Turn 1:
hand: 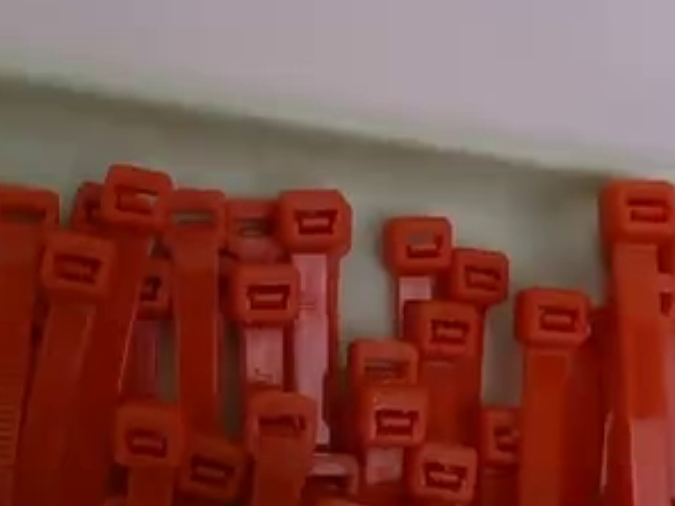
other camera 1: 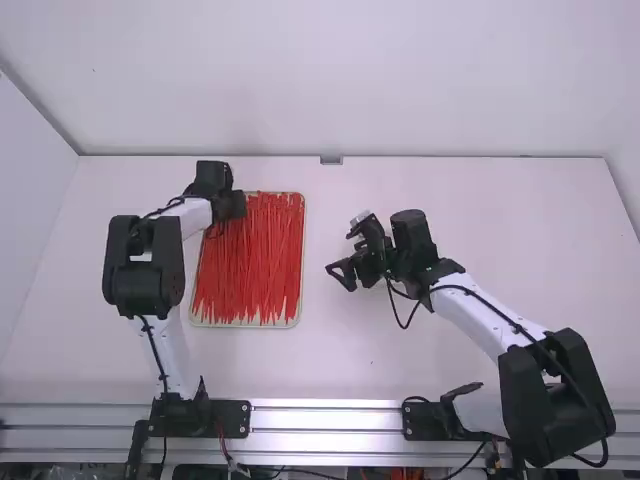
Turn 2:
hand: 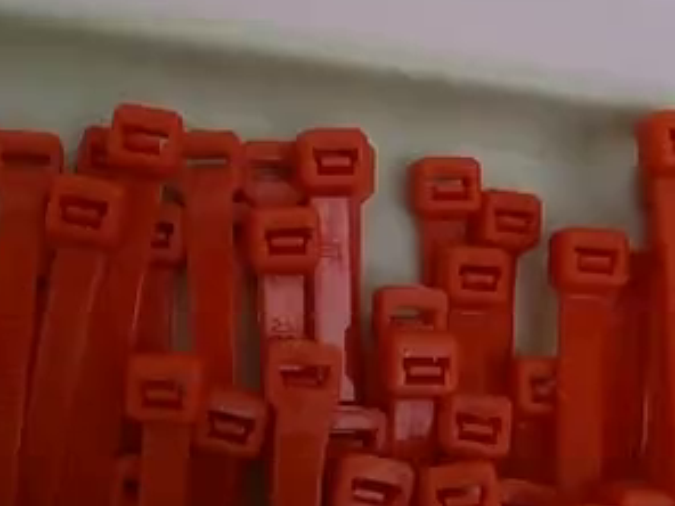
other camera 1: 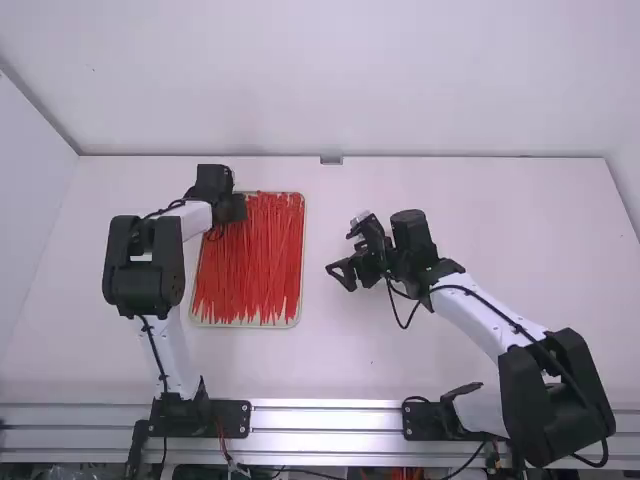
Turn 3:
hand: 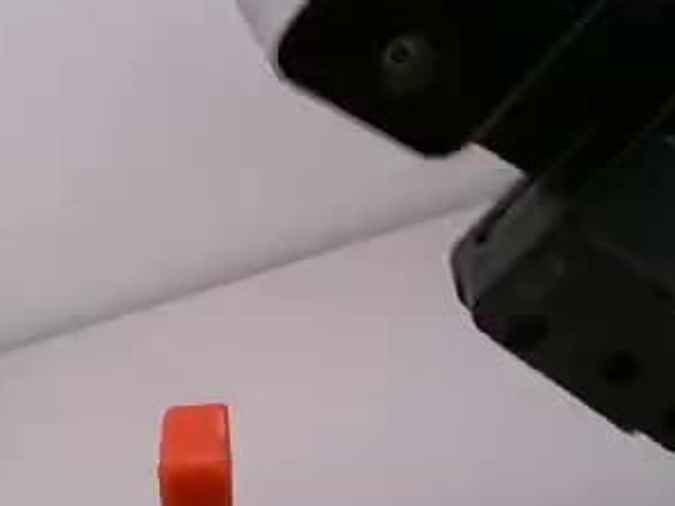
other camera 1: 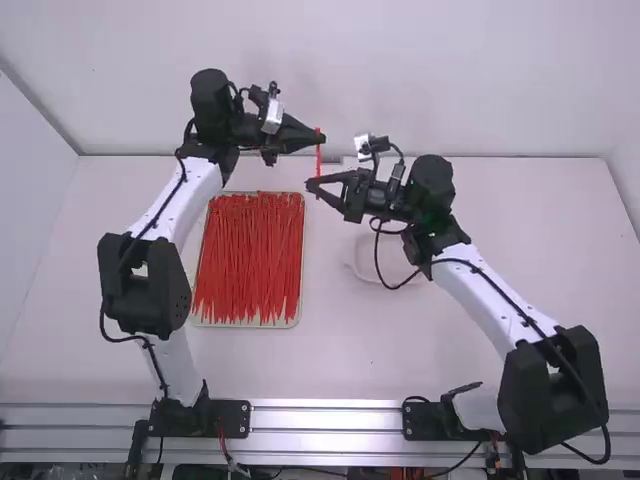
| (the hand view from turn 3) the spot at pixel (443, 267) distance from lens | 91.6 centimetres |
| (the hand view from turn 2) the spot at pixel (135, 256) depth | 11.1 centimetres |
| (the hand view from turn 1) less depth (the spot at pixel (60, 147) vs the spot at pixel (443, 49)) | The spot at pixel (60, 147) |
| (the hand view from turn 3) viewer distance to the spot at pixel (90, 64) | 86.6 centimetres |
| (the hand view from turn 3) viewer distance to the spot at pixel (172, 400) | 80.6 centimetres |
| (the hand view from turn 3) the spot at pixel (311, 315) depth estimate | 88.6 centimetres |
